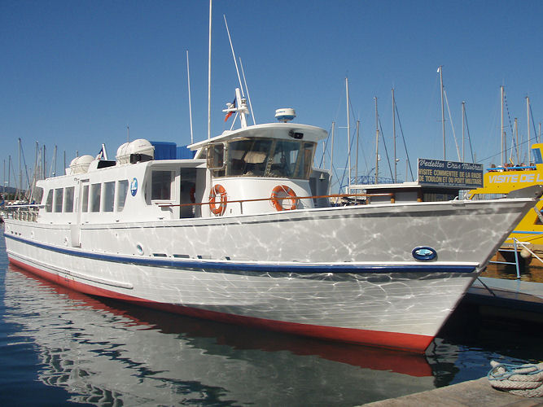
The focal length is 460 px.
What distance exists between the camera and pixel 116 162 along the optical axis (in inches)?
508

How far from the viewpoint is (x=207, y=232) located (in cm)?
844

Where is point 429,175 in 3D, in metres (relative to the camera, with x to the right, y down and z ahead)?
(4.83, -0.86, 14.20)

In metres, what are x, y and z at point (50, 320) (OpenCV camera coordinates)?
(-4.74, 2.50, 9.93)

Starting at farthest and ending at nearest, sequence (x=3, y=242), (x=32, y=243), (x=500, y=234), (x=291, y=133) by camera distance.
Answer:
(x=3, y=242) → (x=32, y=243) → (x=291, y=133) → (x=500, y=234)

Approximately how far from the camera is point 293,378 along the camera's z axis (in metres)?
6.52

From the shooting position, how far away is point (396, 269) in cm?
676

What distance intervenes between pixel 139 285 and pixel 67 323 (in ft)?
5.42

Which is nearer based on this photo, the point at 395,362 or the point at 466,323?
the point at 395,362

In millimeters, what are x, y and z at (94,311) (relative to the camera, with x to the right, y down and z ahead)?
(-4095, 2499, 10753)

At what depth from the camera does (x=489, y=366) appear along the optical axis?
7.24 metres

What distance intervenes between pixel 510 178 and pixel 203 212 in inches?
561

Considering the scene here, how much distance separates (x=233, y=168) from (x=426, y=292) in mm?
4370

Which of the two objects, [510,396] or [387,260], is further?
[387,260]

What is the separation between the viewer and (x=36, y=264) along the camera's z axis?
15.5m

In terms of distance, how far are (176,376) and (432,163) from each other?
1052 cm

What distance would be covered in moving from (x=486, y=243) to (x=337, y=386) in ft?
9.24

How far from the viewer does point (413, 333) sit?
7166 millimetres

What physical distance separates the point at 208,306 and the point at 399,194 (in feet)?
33.2

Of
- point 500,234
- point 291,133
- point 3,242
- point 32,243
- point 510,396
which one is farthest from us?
point 3,242

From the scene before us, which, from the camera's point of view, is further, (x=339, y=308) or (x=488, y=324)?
(x=488, y=324)

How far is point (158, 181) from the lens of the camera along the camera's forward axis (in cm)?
1042

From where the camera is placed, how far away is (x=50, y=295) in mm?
12614
